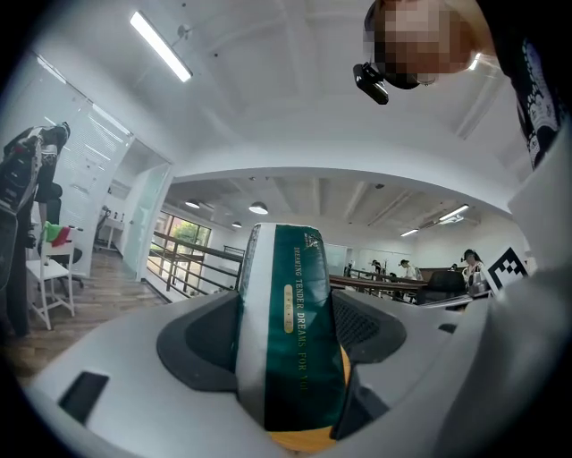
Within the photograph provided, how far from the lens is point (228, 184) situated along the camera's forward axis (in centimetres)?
540.4

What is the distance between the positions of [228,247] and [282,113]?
7265 millimetres

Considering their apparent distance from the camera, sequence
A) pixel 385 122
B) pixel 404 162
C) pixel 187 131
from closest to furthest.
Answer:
1. pixel 404 162
2. pixel 385 122
3. pixel 187 131

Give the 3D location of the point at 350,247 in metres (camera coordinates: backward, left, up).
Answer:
(-6.568, -3.429, -0.998)

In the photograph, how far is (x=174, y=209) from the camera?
189.98 inches

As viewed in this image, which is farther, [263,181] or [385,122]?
[263,181]

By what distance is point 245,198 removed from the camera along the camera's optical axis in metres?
6.38

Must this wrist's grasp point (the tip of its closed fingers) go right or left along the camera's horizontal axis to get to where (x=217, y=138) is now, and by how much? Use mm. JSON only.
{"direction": "left", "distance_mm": 1370}

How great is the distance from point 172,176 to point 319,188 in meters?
4.45

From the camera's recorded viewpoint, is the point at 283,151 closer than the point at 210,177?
Yes

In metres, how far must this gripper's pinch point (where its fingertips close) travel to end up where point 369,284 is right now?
1.39

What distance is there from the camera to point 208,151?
2.20m

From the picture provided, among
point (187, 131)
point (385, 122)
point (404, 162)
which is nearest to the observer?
point (404, 162)

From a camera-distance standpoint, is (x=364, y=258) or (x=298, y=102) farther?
(x=364, y=258)

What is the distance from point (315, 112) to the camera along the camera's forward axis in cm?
185.1

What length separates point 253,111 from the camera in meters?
2.26

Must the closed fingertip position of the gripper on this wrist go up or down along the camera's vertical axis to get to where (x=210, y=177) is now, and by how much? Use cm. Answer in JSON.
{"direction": "up", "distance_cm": 94.3}

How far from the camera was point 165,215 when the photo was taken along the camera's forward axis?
5.00 m

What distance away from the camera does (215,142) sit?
7.377 ft

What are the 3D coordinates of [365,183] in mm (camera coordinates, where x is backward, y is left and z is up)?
(-3631, -2462, 1344)

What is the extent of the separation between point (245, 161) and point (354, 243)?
258.81 inches

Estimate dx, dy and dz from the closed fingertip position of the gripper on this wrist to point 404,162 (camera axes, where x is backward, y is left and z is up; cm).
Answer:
(-113.8, -147.2, 86.8)

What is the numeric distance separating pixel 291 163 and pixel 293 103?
5.163 ft

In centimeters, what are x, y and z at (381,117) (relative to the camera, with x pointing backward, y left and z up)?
(-151.4, -153.6, 176.3)

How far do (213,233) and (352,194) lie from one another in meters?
7.04

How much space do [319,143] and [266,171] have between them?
31.63 inches

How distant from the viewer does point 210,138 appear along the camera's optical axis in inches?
93.78
